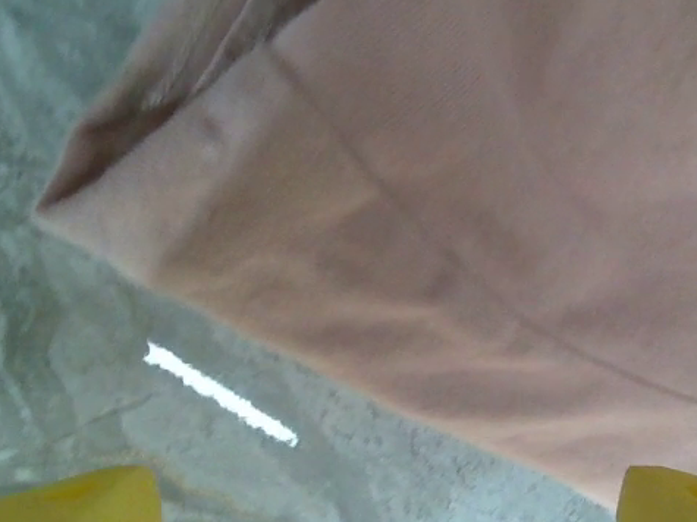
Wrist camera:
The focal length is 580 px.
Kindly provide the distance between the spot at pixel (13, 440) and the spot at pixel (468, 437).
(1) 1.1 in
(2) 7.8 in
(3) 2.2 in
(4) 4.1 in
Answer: (4) 4.1 in
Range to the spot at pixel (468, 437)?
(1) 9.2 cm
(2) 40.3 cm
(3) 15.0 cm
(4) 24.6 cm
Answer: (3) 15.0 cm
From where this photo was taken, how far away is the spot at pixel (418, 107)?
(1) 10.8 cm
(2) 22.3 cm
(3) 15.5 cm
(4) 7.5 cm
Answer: (1) 10.8 cm
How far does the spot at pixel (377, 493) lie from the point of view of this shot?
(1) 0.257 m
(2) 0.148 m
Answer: (2) 0.148 m
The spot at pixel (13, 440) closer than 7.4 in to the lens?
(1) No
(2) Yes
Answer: (2) Yes
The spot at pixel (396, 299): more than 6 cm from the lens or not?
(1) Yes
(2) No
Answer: (1) Yes
